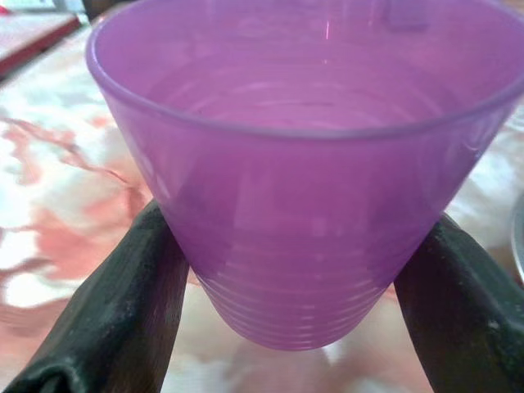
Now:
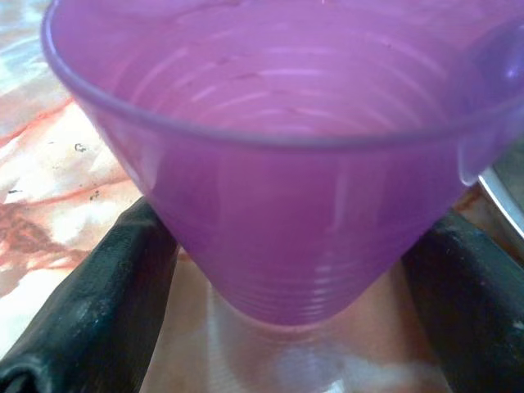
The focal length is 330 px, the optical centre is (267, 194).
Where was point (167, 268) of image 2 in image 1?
on the gripper
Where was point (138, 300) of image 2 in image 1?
on the gripper
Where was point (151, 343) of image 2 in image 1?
on the gripper
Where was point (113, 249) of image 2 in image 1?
on the gripper
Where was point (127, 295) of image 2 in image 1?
on the gripper
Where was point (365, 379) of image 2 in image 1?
out of view
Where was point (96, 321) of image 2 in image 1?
on the gripper
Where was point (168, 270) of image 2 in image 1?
on the gripper
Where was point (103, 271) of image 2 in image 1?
on the gripper
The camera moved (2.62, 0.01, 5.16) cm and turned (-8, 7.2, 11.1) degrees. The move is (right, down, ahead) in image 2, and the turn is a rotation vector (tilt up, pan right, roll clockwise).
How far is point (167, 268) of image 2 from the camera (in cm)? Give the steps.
In image 1: it moves with the camera, so can't triangulate
Depth ≈ 8.0 cm
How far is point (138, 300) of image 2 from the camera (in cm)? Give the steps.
In image 1: it moves with the camera, so can't triangulate
Depth ≈ 6.4 cm
